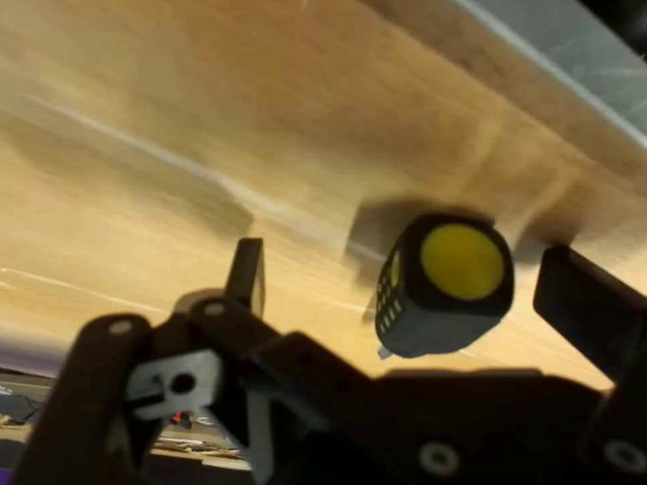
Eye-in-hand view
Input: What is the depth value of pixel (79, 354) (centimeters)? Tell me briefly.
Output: Relative to the camera, pixel (79, 354) sits at a depth of 9.7 cm.
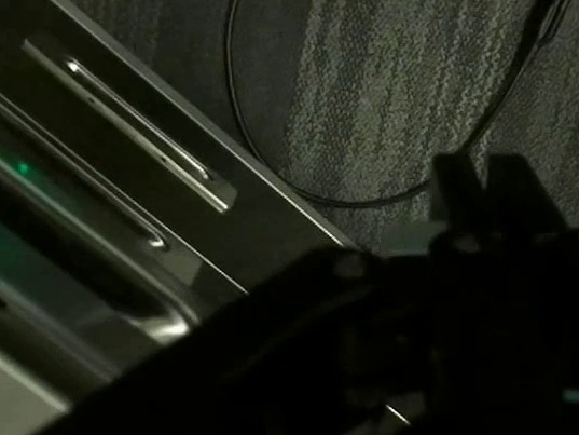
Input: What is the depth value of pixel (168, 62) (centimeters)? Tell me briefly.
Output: Relative to the camera, pixel (168, 62) sits at a depth of 90.0 cm.
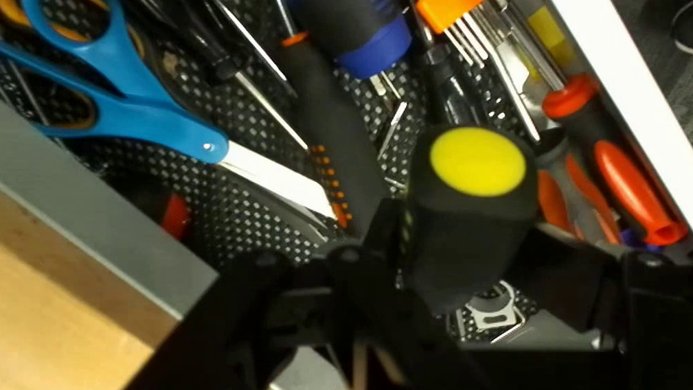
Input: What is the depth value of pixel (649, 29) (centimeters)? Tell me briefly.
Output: Relative to the camera, pixel (649, 29) sits at a depth of 92.9 cm.
